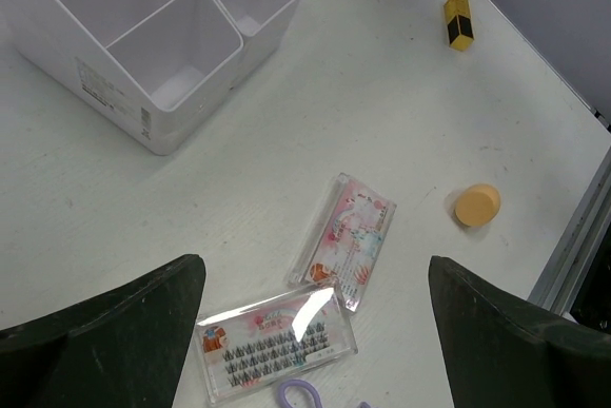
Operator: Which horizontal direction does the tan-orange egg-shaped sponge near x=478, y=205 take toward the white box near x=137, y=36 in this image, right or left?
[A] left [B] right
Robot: [A]
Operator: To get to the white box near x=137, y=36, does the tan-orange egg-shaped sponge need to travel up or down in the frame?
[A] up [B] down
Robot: [A]
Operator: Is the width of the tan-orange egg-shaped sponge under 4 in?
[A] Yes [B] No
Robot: [A]
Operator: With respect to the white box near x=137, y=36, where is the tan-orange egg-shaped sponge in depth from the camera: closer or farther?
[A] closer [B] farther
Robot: [B]
